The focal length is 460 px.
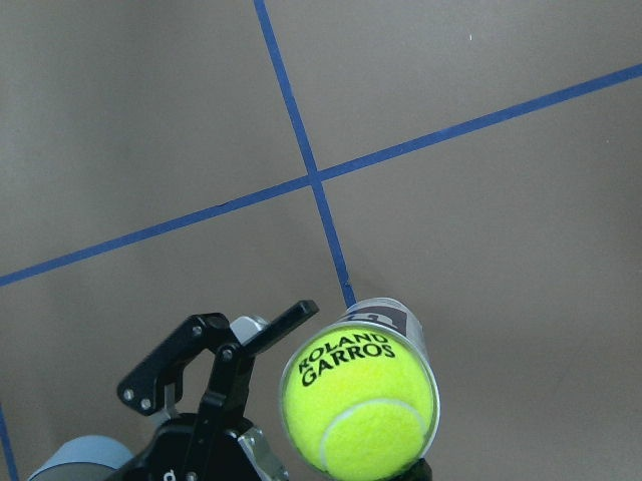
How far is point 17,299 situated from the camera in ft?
1.626

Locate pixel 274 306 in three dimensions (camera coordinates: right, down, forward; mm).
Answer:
(-45, 65, 445)

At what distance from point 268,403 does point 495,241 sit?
26.0 cm

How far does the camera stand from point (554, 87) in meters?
0.402

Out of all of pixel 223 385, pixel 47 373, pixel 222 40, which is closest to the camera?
pixel 223 385

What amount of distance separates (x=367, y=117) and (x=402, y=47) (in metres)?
0.071

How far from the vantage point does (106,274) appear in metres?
0.477

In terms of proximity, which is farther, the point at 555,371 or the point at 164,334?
the point at 164,334

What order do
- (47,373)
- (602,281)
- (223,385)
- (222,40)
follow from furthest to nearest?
(47,373), (222,40), (602,281), (223,385)

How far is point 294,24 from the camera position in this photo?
0.443 meters

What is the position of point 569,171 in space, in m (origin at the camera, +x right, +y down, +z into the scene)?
(0.214, -0.058, 0.399)

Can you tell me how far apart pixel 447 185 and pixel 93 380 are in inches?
15.94

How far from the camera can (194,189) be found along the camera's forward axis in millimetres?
460

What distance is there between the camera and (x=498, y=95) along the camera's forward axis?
16.16 inches

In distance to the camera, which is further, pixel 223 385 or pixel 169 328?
pixel 169 328

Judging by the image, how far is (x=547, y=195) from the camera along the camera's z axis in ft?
1.320

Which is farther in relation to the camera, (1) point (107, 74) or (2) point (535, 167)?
(1) point (107, 74)

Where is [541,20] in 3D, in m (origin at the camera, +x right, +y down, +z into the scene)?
(0.193, -0.192, 0.405)

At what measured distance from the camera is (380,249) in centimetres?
42.7

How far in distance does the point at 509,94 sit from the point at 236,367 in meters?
0.335

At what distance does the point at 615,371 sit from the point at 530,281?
10.2cm

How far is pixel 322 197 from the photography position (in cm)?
43.7

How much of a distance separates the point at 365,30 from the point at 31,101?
360 mm
